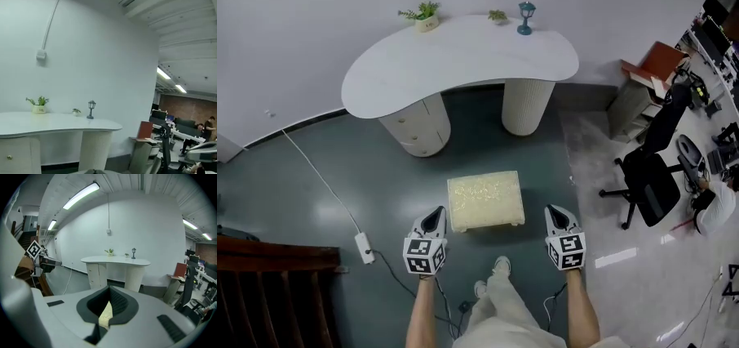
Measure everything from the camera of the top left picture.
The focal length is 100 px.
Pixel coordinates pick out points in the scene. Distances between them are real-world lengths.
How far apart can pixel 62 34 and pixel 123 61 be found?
0.912 m

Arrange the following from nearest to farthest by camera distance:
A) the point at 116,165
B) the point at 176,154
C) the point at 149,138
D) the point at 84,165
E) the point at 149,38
the point at 84,165 < the point at 116,165 < the point at 149,138 < the point at 149,38 < the point at 176,154

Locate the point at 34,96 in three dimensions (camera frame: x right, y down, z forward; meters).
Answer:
(-0.729, 0.049, 0.852)

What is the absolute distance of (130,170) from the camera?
4.864ft

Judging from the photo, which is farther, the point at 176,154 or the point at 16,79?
the point at 176,154

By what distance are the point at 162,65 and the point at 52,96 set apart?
4.239 metres

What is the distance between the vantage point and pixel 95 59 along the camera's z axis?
1.311 metres

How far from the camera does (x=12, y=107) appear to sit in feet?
2.331

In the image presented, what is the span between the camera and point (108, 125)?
2.749ft

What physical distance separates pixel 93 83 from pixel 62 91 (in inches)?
15.51

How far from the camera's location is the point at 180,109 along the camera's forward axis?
4.966m

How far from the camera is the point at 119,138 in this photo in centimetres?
149.5

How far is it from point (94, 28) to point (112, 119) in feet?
4.154

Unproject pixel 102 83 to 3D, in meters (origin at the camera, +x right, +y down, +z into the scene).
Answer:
(-0.073, -0.053, 1.350)

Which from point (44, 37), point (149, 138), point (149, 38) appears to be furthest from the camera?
point (149, 38)

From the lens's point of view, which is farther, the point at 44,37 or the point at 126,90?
the point at 126,90

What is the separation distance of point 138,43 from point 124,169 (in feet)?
7.680

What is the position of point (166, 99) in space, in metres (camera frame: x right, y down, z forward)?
(3.463, 0.588, 5.785)

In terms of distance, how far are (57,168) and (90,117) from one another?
80.9 cm

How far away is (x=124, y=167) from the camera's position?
1.485 metres

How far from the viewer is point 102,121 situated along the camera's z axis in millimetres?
976

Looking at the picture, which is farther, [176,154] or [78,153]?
[176,154]

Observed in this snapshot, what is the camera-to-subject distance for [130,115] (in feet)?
5.436
